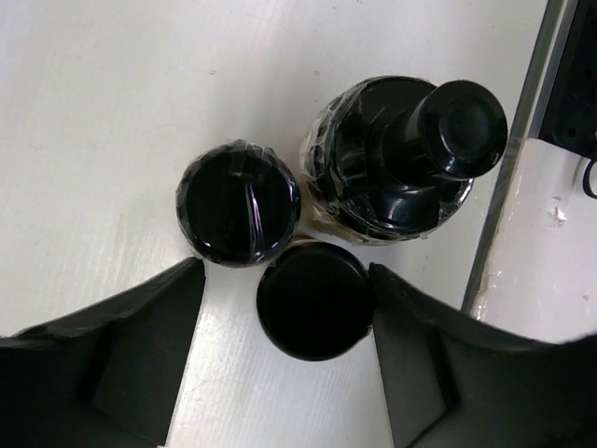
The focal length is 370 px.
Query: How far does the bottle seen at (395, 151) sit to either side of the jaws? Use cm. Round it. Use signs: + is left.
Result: -3
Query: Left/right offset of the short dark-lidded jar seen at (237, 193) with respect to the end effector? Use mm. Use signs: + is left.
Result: +13
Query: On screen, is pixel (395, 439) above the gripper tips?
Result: no
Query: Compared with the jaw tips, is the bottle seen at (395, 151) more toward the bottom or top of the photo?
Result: top
